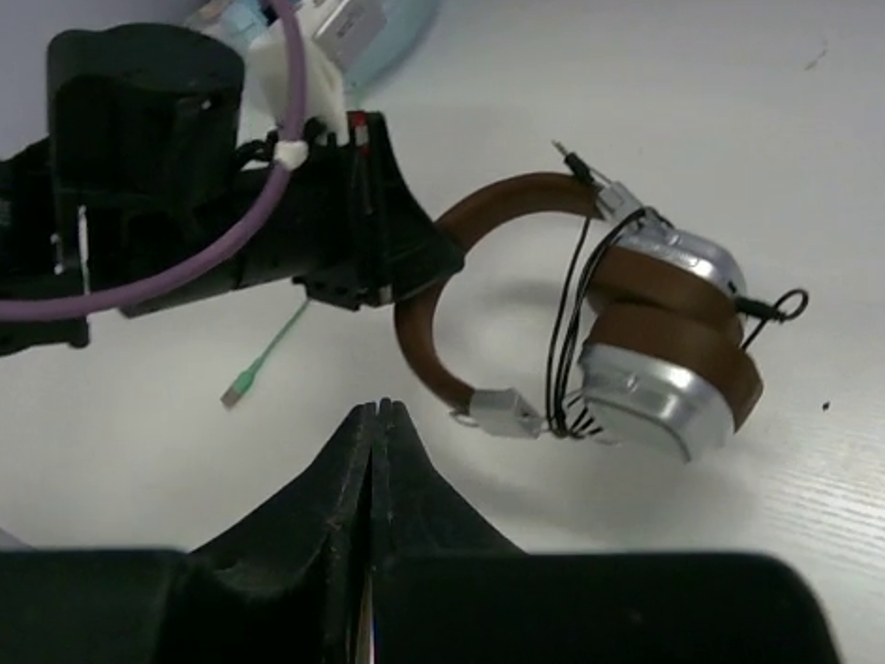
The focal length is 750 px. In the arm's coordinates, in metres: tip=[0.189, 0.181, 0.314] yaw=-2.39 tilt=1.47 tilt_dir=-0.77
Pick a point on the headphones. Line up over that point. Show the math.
Headphones: at (671, 380)
Where the gripper would land: (638, 660)
Offset right in the image: about 0.049 m
Offset up in the image: about 0.085 m
Image right, in the arm's axes = (cos(yaw), sin(yaw)) = (cos(-2.39), sin(-2.39)) = (-0.731, -0.683)
Image up, in the arm's axes = (-sin(yaw), cos(yaw)) = (0.683, -0.731)
Move = offset right * image right + offset up * image up = 0.049 * (-0.731, -0.683) + 0.085 * (0.683, -0.731) = (0.022, -0.096) m
New position = tip + move = (0.189, 0.181) + (0.022, -0.096) = (0.211, 0.085) m
Length of the move = sqrt(0.022^2 + (-0.096)^2) = 0.098 m
Already lined up (within 0.02 m)? 0.098 >= 0.02, so no
